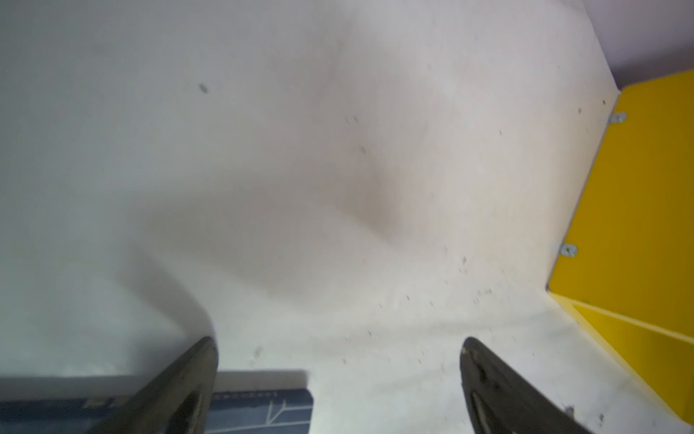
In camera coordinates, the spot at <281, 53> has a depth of 10 cm.
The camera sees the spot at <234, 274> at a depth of 10 cm.
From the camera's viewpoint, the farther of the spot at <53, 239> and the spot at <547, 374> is the spot at <547, 374>.
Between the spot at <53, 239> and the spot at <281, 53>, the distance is 9 cm.
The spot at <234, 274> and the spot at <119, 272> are 4 cm apart.
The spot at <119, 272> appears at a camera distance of 8 cm.
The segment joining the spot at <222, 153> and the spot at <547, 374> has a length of 30 cm.
